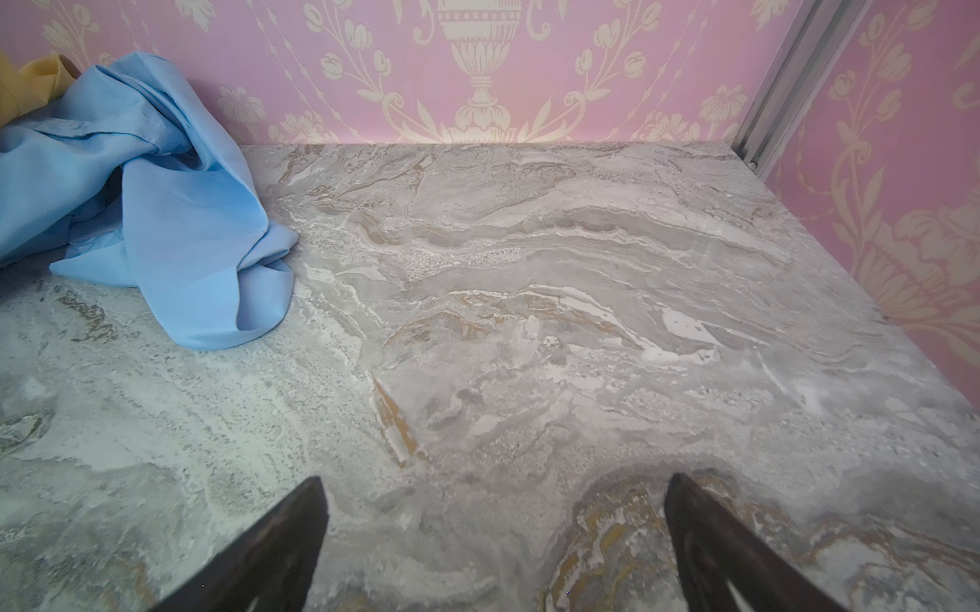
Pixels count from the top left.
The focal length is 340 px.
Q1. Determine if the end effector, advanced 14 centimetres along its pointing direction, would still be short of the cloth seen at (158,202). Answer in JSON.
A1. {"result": true}

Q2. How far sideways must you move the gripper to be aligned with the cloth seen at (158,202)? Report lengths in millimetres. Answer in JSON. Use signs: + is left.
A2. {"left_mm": 246}

